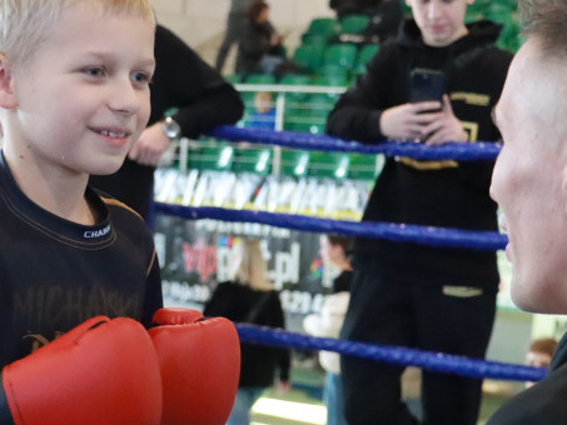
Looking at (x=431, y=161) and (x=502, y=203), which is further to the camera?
(x=431, y=161)

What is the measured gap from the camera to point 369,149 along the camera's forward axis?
294cm

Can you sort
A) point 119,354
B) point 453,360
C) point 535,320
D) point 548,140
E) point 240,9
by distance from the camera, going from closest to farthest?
point 548,140
point 119,354
point 453,360
point 535,320
point 240,9

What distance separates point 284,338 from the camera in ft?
9.74

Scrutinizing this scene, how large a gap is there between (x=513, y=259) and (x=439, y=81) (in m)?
1.97

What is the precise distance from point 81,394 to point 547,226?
65cm

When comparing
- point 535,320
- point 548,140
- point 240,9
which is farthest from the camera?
point 240,9

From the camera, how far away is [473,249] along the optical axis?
2.86 meters

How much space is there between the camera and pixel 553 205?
876mm

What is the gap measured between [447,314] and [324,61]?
977cm

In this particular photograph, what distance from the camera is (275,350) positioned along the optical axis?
5549mm

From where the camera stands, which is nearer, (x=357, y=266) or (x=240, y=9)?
(x=357, y=266)

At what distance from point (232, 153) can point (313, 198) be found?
7.42 ft

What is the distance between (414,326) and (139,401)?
5.44 ft

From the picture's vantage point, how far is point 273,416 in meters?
7.73

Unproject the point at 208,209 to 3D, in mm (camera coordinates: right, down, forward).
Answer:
(-187, -8, 3038)

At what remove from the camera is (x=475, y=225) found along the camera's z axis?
9.66ft

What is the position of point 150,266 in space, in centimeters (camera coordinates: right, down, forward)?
(-19, 8, 171)

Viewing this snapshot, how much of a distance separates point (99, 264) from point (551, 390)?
0.92 meters

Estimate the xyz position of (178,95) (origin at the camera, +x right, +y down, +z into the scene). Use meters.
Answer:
(-0.25, -0.28, 2.91)

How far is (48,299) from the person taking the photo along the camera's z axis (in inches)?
59.4

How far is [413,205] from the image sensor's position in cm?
300

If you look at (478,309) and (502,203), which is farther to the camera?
(478,309)
